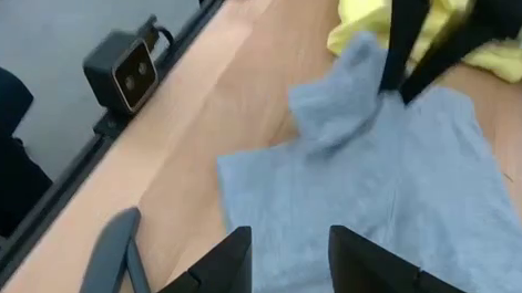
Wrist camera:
| jaw alignment to the yellow cloth at (365, 0) | right 8.9cm, up 9.4cm |
| the light grey cloth at (387, 171) fingertip range | 17.4cm |
| jaw tips to the yellow cloth at (365, 0) forward along the gripper's pointing direction | 26.1cm |
